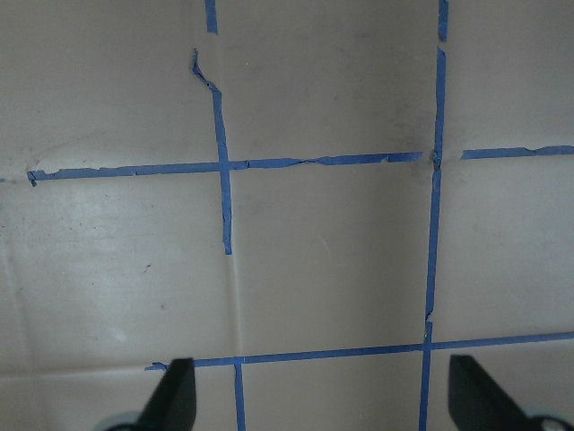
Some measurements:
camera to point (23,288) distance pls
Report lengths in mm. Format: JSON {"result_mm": 469}
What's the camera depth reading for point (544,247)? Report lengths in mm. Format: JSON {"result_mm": 502}
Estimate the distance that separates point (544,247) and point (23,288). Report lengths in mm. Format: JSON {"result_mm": 614}
